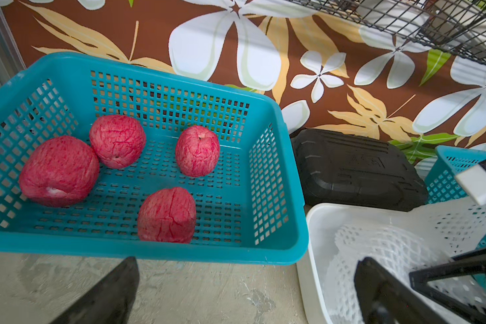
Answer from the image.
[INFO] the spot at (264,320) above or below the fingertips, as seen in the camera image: below
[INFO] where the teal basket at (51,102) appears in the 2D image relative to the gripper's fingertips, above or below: above
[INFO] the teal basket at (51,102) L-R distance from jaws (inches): left: 10.6
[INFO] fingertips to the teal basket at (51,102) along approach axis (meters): 0.233
